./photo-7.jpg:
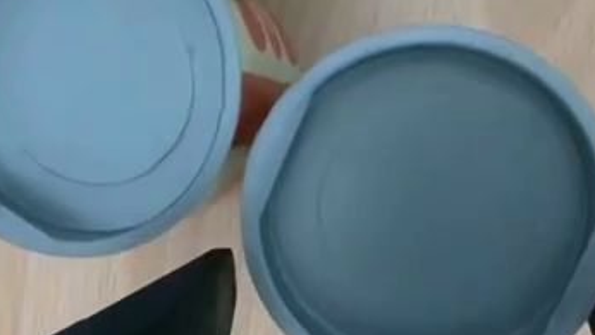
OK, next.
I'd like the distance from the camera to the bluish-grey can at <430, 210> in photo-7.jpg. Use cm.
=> 9.5
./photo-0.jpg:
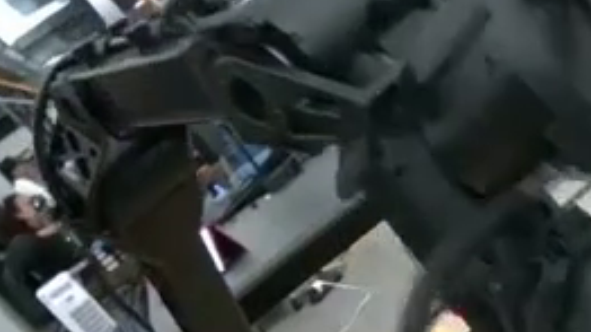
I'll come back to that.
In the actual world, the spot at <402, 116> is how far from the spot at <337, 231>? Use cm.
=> 78.6
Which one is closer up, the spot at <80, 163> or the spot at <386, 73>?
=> spot at <386, 73>
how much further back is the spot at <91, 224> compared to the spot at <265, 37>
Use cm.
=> 19.7
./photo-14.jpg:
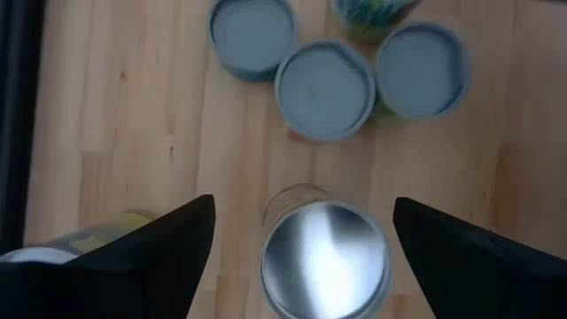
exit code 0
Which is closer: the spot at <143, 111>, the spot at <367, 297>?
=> spot at <367, 297>
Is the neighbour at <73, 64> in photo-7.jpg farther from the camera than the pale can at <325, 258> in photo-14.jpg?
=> no
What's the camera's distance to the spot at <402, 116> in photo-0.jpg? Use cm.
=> 25.0
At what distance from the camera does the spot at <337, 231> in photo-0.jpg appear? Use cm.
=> 102.8
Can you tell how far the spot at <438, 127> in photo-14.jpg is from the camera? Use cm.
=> 24.1
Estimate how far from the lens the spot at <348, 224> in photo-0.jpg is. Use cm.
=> 103.1
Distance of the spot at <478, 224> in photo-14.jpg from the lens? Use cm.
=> 24.3
